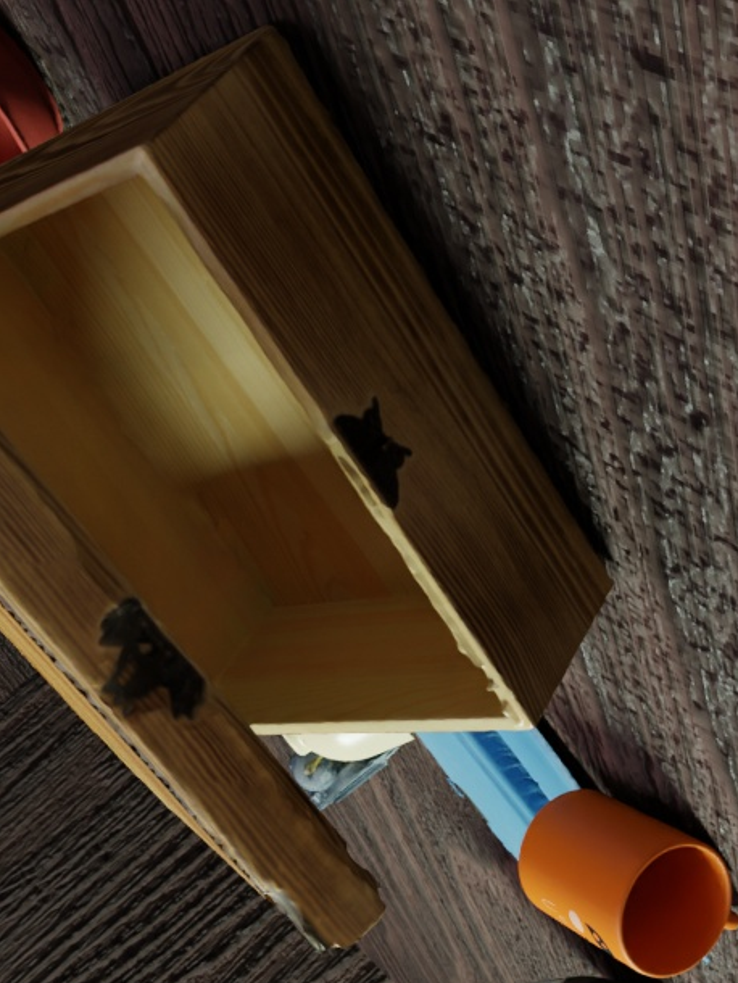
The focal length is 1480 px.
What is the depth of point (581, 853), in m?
0.955
